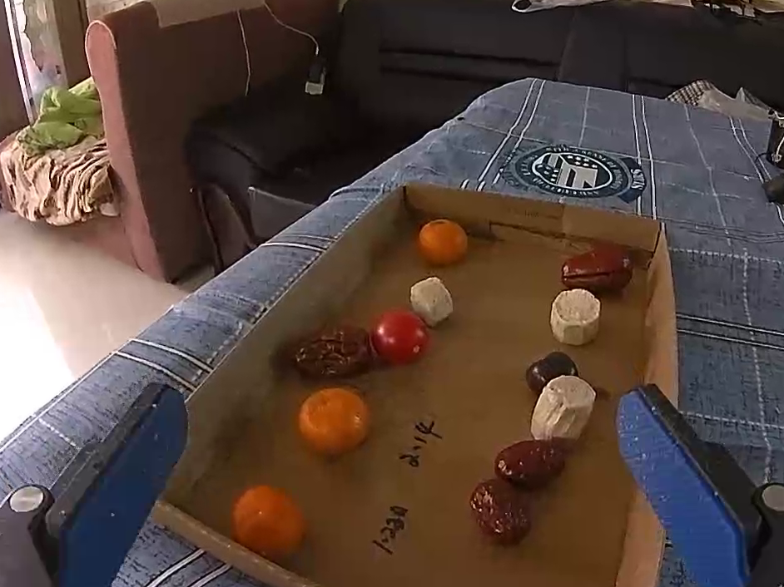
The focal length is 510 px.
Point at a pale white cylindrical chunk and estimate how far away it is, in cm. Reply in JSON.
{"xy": [564, 408], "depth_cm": 20.9}
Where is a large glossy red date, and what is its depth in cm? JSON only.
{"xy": [597, 269], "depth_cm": 31.5}
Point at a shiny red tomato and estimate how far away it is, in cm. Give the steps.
Location: (399, 336)
Edges: (371, 342), (427, 331)
Apparent size = √((427 - 371)² + (342 - 331)²) = 57 px
True size ≈ 3.0 cm
Depth = focal length · true size / apparent size = 510 · 3.0 / 57 = 26.8 cm
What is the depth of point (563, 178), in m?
0.487
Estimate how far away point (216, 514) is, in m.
0.195
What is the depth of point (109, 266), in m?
1.734
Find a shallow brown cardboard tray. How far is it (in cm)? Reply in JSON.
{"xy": [660, 311], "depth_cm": 27.4}
